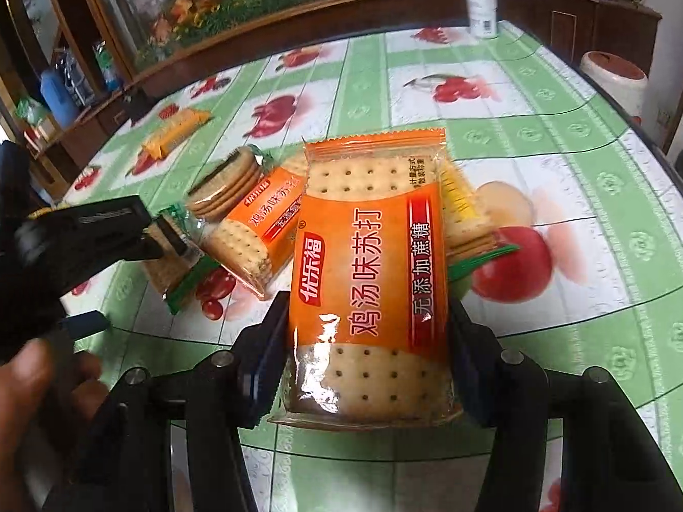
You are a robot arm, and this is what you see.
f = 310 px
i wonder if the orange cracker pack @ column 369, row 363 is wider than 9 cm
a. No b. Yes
a. No

